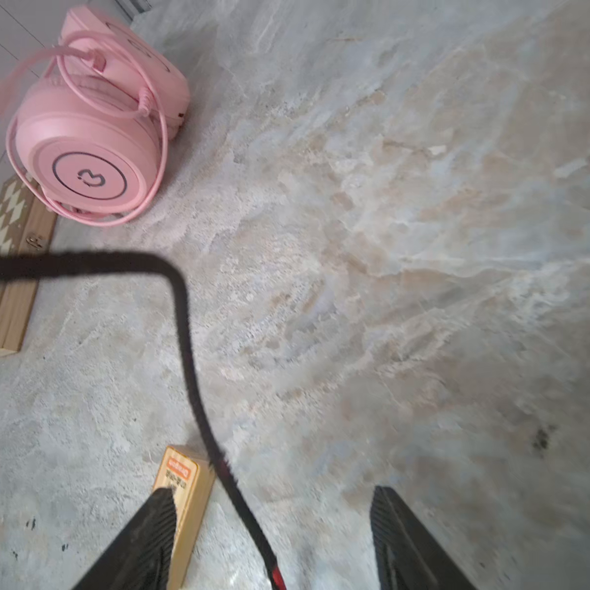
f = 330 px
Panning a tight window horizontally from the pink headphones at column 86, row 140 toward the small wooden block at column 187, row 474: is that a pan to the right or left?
right

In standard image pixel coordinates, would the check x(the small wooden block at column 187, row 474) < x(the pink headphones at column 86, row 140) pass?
no

